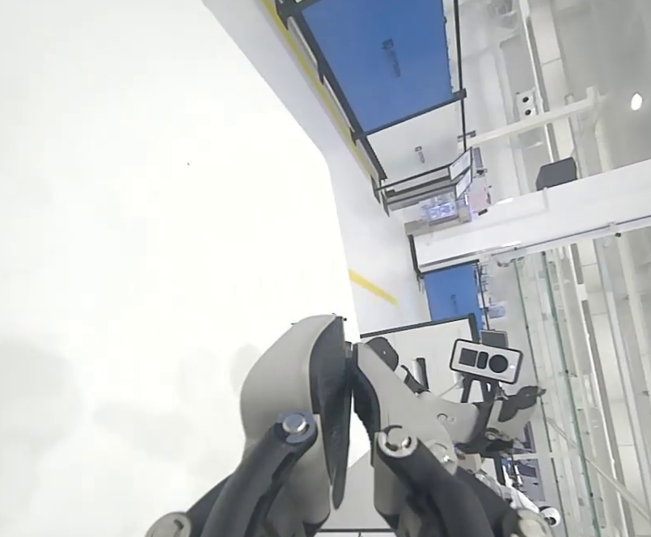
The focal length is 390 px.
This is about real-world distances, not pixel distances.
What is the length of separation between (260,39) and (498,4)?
4.643 m

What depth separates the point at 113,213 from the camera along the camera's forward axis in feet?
0.906

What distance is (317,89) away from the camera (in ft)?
8.668

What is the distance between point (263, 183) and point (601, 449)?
5.633 meters

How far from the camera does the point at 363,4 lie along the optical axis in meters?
2.361

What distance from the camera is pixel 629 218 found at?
319.4cm

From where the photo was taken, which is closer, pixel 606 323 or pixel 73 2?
pixel 73 2

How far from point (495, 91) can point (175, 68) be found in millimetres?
5619

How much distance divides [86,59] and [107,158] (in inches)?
2.75

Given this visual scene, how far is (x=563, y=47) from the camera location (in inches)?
194.48

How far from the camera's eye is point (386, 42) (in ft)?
8.422

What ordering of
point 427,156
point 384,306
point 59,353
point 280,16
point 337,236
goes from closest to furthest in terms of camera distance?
point 59,353
point 337,236
point 280,16
point 384,306
point 427,156

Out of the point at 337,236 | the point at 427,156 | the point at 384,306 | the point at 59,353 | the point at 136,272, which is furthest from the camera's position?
the point at 427,156

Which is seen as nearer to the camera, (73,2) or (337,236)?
(73,2)

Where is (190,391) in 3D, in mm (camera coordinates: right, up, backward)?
(-109, -99, -284)

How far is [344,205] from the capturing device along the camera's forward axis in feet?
8.755

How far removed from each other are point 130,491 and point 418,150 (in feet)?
11.906

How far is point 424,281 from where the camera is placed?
476.9 cm

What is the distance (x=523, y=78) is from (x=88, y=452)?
19.932 feet

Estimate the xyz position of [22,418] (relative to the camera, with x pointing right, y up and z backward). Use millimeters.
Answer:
(-154, -76, -181)

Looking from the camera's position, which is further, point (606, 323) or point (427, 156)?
point (606, 323)

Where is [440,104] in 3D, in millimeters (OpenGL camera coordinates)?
(889, 1221, -3048)

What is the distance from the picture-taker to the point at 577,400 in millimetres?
4314
